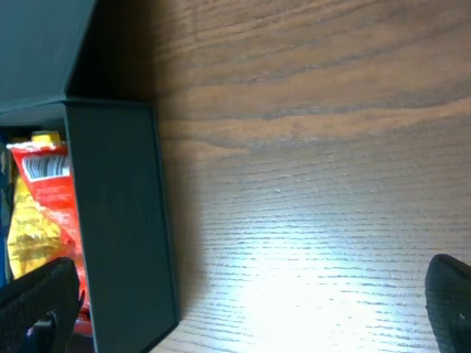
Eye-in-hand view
(1) Should the end effector go left or right so it's aligned with the container seen at (119, 233)?
Options: right | left
Solution: left
(2) Along the gripper's forward direction, how far do the fingertips have left to the container seen at (119, 233)?
Options: 1.3 in | 4.8 in | 2.5 in | 0.7 in
Solution: 4.8 in
